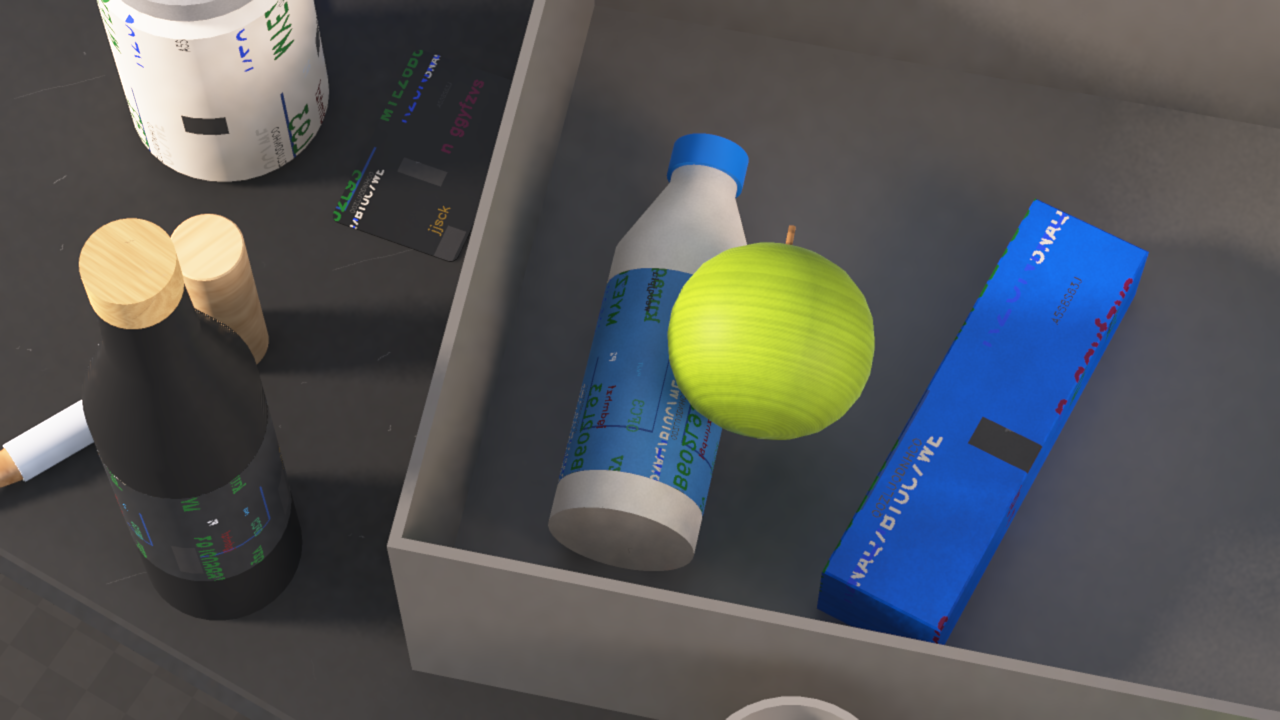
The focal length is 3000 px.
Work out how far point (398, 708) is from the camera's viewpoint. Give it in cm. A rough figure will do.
110
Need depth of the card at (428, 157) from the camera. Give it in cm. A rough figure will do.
121
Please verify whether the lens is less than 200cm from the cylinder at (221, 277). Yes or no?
Yes
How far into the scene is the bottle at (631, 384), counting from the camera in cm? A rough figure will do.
110
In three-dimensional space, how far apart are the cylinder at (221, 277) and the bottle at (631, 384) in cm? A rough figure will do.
15
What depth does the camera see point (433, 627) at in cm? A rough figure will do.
106
